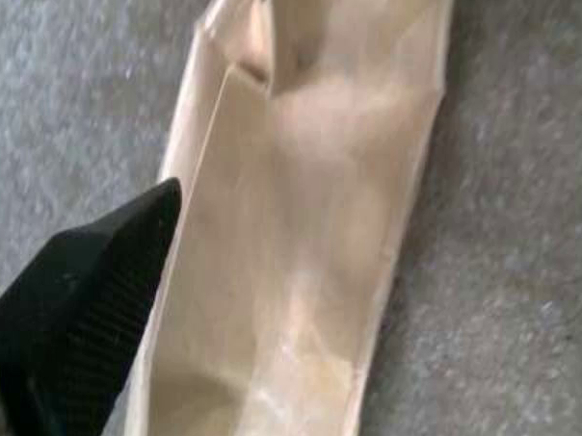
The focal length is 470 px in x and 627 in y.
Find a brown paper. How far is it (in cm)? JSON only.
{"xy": [313, 89], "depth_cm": 17.0}
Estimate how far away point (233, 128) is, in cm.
16.6
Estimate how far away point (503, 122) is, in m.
0.173
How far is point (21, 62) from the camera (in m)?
0.195
